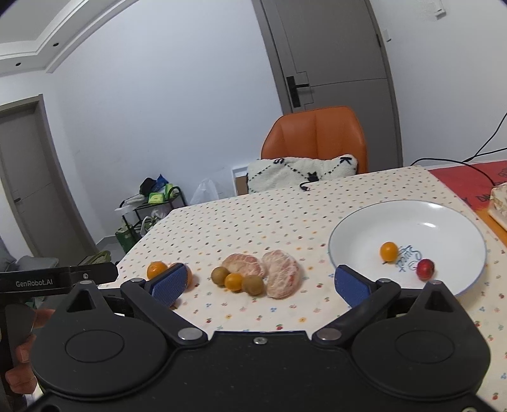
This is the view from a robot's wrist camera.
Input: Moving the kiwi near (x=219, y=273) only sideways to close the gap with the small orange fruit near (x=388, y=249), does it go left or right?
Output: right
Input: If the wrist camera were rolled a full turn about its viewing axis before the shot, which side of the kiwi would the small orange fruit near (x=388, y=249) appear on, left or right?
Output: right
